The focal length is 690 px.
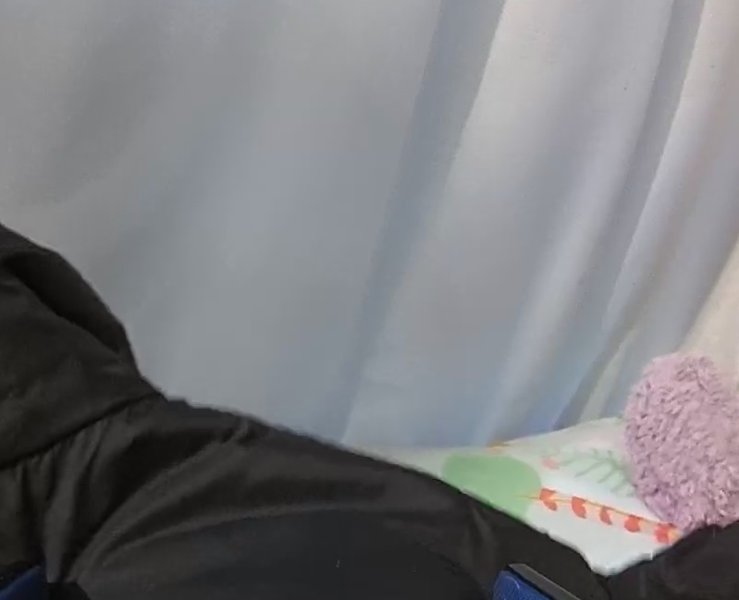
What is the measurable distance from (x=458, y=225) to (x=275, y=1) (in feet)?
0.60

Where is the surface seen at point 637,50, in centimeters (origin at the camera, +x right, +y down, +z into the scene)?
(19.3, -18.2, 44.4)

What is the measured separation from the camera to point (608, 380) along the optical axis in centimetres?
58.5

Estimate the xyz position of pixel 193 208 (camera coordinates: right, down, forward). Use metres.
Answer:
(-0.095, -0.052, 0.369)

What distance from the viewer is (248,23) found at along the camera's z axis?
1.105 ft

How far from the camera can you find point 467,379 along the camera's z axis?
49.9 centimetres

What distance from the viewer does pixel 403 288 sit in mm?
448

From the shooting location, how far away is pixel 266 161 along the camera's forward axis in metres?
0.38

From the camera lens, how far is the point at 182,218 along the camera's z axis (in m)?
0.37

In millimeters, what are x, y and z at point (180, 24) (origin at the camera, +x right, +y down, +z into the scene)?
(-90, -143, 323)

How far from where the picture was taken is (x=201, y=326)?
0.40 metres

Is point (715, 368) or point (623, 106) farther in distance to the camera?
point (623, 106)

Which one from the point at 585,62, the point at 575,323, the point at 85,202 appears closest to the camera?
the point at 85,202

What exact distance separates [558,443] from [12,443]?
1.187ft

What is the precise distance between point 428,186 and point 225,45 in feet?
0.50

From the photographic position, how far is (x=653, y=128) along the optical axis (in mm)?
484

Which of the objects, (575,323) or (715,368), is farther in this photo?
(575,323)

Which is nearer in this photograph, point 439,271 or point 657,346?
point 439,271

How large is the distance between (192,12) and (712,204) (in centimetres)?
46.0

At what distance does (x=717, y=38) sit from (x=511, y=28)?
205 mm

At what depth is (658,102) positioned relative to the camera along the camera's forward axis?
1.556ft

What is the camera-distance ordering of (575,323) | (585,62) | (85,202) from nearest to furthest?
(85,202), (585,62), (575,323)

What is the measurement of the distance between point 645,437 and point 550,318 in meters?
0.15
